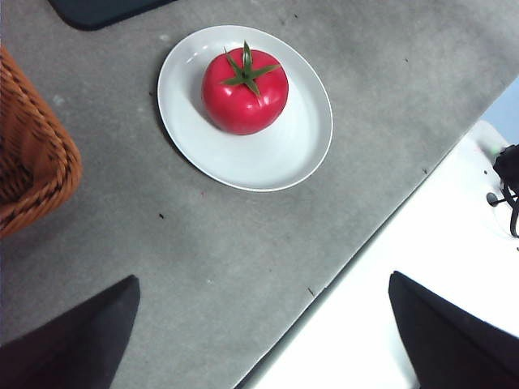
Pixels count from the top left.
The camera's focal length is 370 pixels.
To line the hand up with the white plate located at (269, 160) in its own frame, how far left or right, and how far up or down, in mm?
3 mm right, 30 mm down
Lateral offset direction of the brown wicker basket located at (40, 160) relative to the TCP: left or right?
left
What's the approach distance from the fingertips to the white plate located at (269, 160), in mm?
269 mm
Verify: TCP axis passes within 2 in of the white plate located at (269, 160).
yes
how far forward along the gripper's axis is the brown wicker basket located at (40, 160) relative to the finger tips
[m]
0.159 m
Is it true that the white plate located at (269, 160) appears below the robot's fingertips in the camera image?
no
